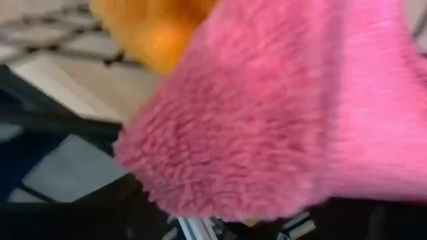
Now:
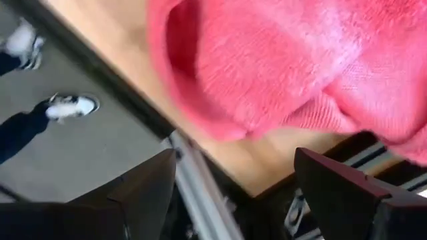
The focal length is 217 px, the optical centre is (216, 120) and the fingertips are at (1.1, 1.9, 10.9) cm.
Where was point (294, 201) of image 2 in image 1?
[279, 235]
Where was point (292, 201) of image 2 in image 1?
[277, 235]
